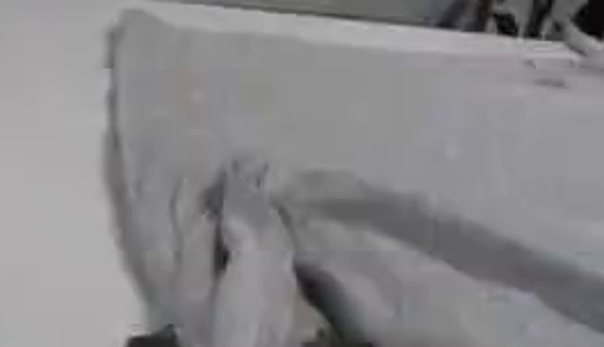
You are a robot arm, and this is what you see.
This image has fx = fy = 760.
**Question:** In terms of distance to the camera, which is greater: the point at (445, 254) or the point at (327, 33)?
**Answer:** point at (327, 33)

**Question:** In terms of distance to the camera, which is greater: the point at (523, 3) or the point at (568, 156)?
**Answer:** point at (523, 3)

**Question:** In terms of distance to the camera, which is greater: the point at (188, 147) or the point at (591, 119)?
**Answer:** point at (591, 119)

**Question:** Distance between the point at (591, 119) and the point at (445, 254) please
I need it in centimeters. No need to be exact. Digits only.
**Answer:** 21

